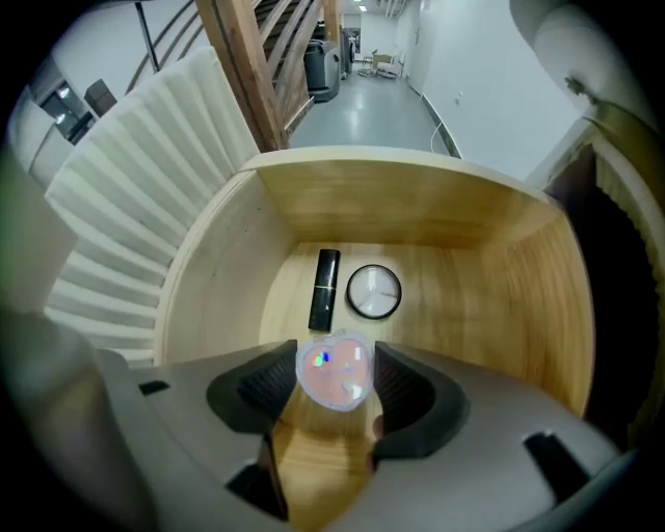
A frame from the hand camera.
Seen from the camera, point (263, 247) lies at a depth of 12.6 centimeters.
The tube at (324, 288) appears at a camera distance of 14.6 centimeters.
The round compact at (374, 291) is at a depth of 14.5 centimeters.
The range from the camera to point (233, 230) is 8.9 centimeters.
The camera depth at point (436, 249) is 16.0 centimeters.
Looking through the camera, point (250, 302) is about 13.1 centimeters away.
The tube at (324, 288) lies at a distance from point (250, 302) of about 7.0 centimeters.
